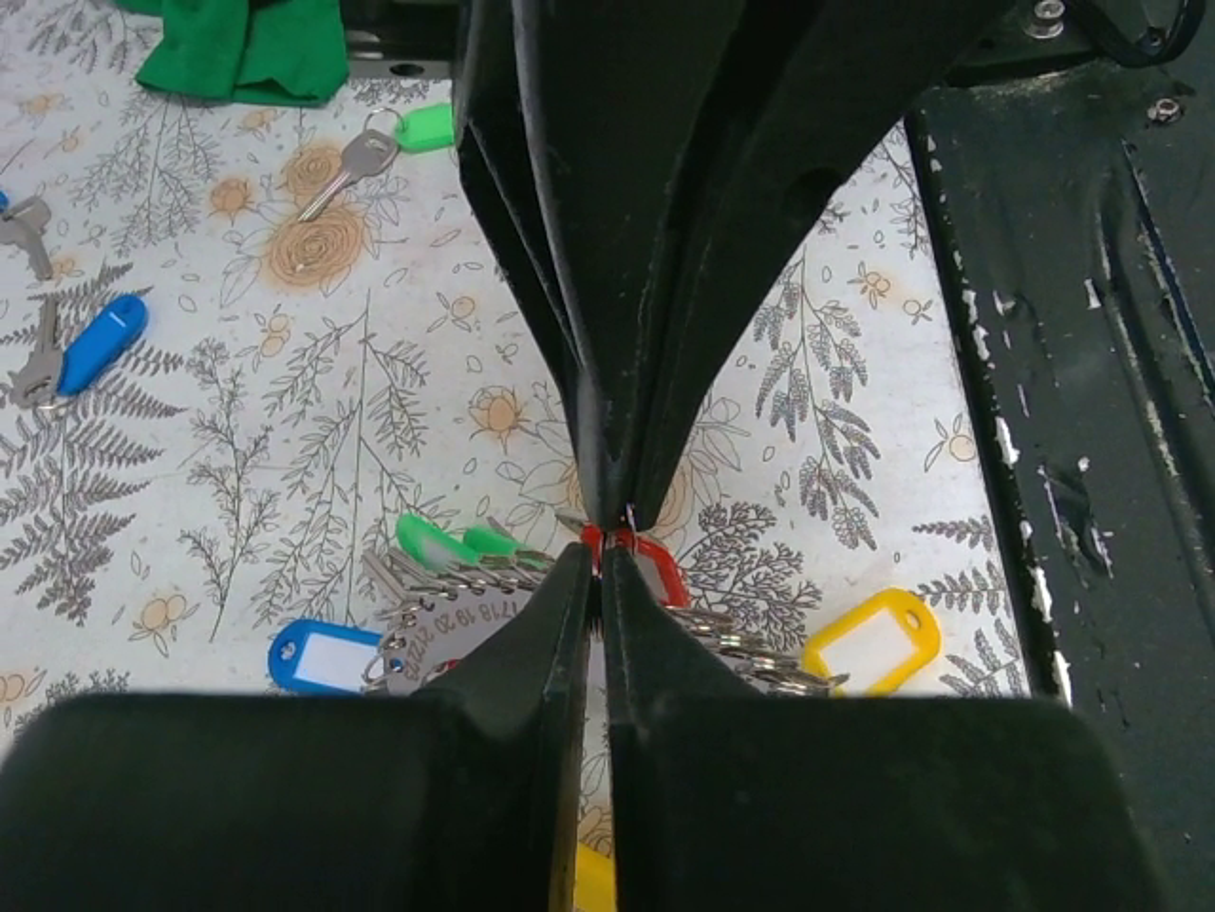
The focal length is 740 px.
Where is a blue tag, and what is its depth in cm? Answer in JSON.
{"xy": [116, 327], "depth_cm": 29.2}
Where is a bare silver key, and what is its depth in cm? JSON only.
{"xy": [373, 151], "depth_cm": 31.3}
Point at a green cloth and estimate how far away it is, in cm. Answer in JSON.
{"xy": [276, 52], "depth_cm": 33.8}
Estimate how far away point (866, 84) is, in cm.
7.8
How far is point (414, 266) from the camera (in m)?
0.285
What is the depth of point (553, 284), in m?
0.121
